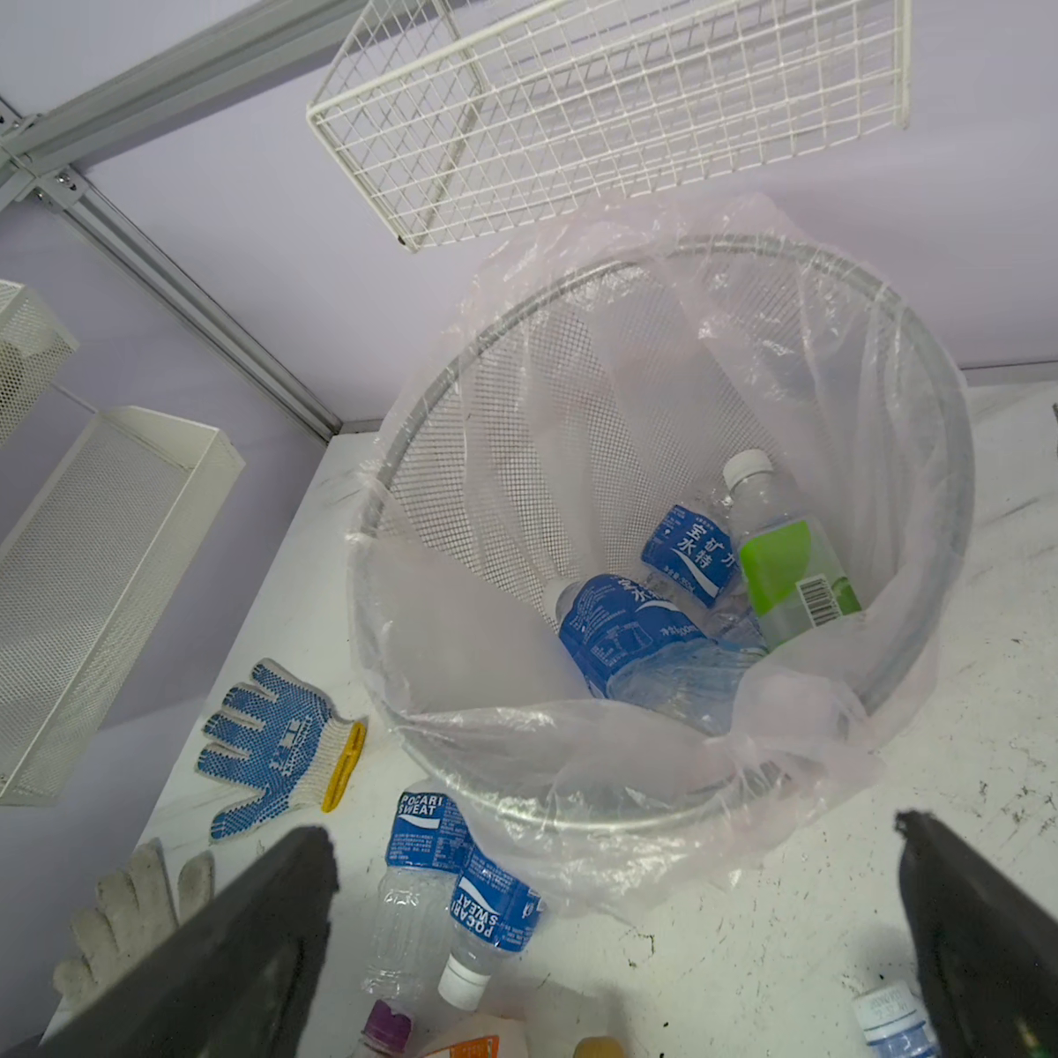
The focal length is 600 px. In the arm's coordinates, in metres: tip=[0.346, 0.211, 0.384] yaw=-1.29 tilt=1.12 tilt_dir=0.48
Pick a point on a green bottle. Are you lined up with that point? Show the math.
Green bottle: at (790, 563)
Spot straight below the gripper: (825, 929)
Error right in the image ≈ 0.029 m (measured in the arm's xy plane; from this camera angle, the point appears left of the landing spot)
Error up in the image ≈ 0.160 m
Image right, in the arm's axes = (cos(yaw), sin(yaw)) = (cos(-1.29), sin(-1.29)) = (0.277, -0.961)
Image up, in the arm's axes = (-sin(yaw), cos(yaw)) = (0.961, 0.277)
Move = error right · image right + error up · image up = 0.029 · (0.277, -0.961) + 0.160 · (0.961, 0.277) = (0.162, 0.016) m
Goal = tip + move = (0.346, 0.211) + (0.162, 0.016) = (0.508, 0.227) m
Distance to move = √(0.162² + 0.016²) = 0.163 m
Lined up (within 0.02 m)? 0.163 ≥ 0.02, so no
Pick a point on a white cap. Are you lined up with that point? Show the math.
White cap: at (749, 460)
Spot straight below the gripper: (825, 929)
Error right in the image ≈ 0.017 m (measured in the arm's xy plane; from this camera angle, the point appears left of the landing spot)
Error up in the image ≈ 0.230 m
Image right, in the arm's axes = (cos(yaw), sin(yaw)) = (cos(-1.29), sin(-1.29)) = (0.277, -0.961)
Image up, in the arm's axes = (-sin(yaw), cos(yaw)) = (0.961, 0.277)
Move = error right · image right + error up · image up = 0.017 · (0.277, -0.961) + 0.230 · (0.961, 0.277) = (0.226, 0.047) m
Goal = tip + move = (0.346, 0.211) + (0.226, 0.047) = (0.572, 0.258) m
Distance to move = √(0.226² + 0.047²) = 0.231 m
Lined up (within 0.02 m)? 0.231 ≥ 0.02, so no
